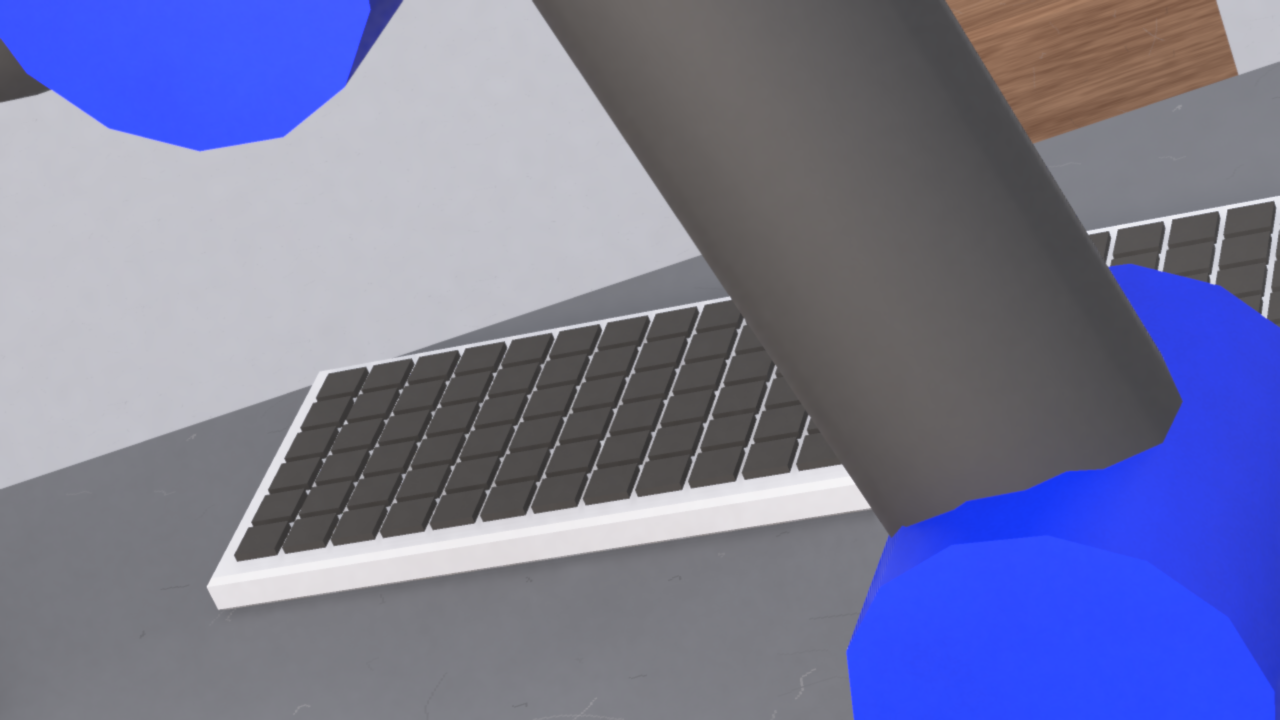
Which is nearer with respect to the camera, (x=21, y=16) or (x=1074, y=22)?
(x=21, y=16)

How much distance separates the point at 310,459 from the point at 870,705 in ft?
1.859

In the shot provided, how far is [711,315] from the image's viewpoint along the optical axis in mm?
1203

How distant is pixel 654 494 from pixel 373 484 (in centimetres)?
11.7

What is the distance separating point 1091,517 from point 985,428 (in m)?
0.026

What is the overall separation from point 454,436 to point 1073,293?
1.857 ft

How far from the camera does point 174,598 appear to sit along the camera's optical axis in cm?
120.4

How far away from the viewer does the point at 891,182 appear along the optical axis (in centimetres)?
62.7

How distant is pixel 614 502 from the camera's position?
112.7 centimetres

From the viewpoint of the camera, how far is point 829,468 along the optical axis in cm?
109.9

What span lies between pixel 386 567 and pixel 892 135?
1.828 ft

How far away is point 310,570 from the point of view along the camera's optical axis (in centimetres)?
116.3

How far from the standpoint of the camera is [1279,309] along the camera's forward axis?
3.539ft

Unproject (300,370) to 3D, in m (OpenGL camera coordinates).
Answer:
(-0.300, -0.009, -3.013)

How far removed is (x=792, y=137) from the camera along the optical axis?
621 mm

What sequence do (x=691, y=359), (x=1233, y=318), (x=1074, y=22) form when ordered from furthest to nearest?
(x=1074, y=22), (x=691, y=359), (x=1233, y=318)

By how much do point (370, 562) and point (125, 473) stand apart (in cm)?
17.7

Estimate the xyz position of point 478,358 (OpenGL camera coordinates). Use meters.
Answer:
(-0.059, 0.001, -1.237)

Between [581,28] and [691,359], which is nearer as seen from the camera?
[581,28]

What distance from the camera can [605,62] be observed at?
0.626 metres

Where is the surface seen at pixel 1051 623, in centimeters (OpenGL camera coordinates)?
(7.9, -5.0, -65.1)

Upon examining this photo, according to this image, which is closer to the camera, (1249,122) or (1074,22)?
(1249,122)

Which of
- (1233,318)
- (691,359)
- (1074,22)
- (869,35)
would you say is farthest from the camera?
(1074,22)
